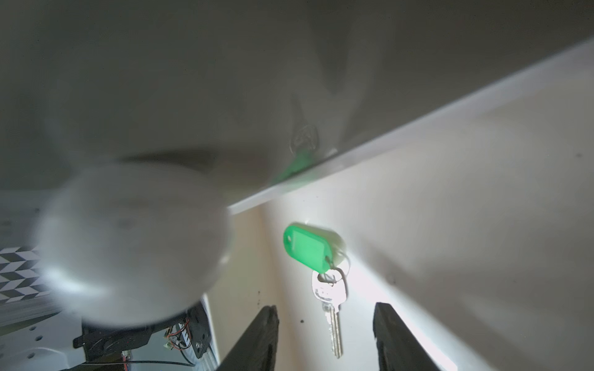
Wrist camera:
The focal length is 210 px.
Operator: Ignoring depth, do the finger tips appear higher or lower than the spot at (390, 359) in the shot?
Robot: Higher
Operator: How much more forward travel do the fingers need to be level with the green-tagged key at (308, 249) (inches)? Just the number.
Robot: 2.3
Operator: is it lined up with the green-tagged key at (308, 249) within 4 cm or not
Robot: Yes
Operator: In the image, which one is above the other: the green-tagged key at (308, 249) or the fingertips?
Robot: The green-tagged key at (308, 249)
